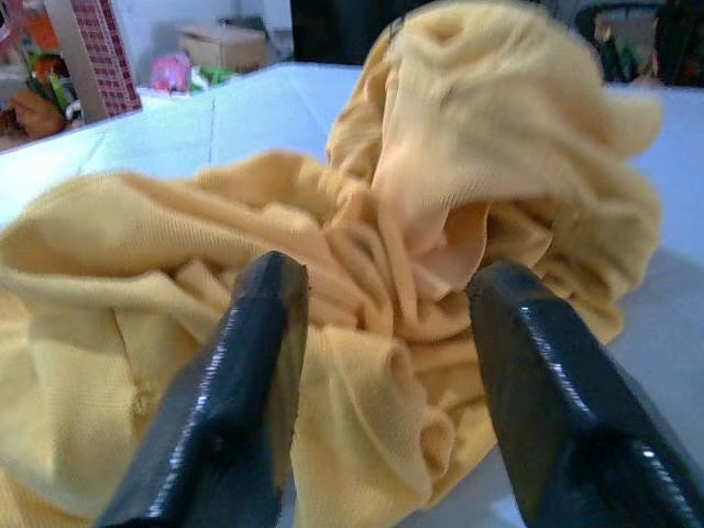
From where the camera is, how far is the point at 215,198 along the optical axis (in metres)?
0.165

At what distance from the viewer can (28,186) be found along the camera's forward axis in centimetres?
35.1

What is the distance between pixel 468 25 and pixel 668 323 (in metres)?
0.163

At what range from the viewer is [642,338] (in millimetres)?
202

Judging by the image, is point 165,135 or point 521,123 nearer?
point 521,123

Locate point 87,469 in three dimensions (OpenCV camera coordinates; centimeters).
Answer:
(-6.7, 5.3, 11.4)

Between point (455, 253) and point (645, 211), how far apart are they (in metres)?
0.085

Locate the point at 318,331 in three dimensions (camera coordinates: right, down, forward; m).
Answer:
(-0.009, 0.020, 0.129)

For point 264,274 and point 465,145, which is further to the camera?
point 465,145

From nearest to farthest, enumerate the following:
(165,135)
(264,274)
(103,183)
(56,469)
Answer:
(264,274), (56,469), (103,183), (165,135)

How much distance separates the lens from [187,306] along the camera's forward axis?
121mm

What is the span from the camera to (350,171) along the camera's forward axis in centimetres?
21.4

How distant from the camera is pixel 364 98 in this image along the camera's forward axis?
24.6 centimetres

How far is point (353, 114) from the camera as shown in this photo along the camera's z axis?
0.804 feet

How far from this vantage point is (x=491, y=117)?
152 mm

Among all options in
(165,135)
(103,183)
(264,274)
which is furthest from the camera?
(165,135)

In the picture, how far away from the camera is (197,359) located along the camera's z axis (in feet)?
0.221

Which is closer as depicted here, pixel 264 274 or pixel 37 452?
pixel 264 274

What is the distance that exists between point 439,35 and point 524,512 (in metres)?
0.177

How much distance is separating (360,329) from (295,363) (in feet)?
0.223

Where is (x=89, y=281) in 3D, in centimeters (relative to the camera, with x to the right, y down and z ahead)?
(-7.7, 0.6, 13.2)

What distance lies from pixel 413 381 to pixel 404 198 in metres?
0.067
